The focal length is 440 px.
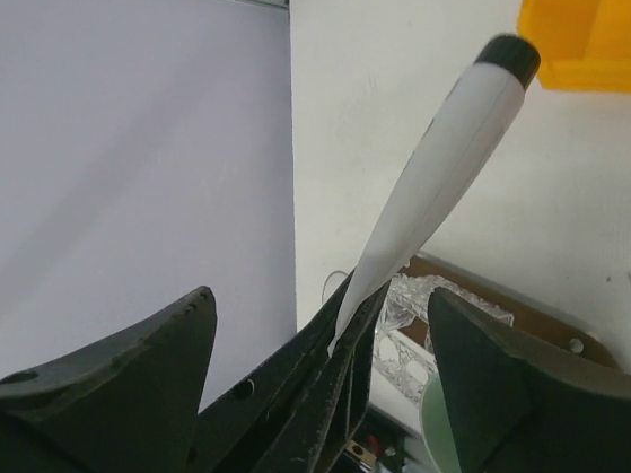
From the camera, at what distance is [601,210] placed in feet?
1.145

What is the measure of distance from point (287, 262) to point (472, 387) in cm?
85.5

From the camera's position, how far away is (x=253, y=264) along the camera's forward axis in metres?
0.917

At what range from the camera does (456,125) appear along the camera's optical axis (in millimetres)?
184

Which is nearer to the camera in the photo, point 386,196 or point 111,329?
point 386,196

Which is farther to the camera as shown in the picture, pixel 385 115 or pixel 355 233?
pixel 355 233

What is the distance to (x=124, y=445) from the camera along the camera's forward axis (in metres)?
0.082

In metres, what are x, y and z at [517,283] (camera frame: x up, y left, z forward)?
(-0.046, -0.197, 0.422)

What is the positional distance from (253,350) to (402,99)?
603mm

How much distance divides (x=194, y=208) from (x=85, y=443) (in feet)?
2.677

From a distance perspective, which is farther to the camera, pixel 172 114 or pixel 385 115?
pixel 172 114

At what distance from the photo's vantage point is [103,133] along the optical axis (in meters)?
0.775

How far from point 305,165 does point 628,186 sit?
55.9 cm

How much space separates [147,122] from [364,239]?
461 mm

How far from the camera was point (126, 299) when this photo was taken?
0.807 meters

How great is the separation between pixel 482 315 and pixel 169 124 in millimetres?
813

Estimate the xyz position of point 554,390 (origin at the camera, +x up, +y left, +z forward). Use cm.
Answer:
(-2.4, -3.8, 6.7)

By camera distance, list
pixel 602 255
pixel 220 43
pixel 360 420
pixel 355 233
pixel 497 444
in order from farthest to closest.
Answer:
pixel 220 43
pixel 355 233
pixel 602 255
pixel 360 420
pixel 497 444

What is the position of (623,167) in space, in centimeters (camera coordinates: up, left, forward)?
(5.4, -23.9, 33.3)

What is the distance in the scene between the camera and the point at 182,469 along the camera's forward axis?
114 millimetres

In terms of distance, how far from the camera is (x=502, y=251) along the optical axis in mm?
436

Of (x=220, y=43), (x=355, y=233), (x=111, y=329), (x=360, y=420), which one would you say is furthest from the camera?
(x=220, y=43)

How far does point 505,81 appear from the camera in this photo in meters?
0.184
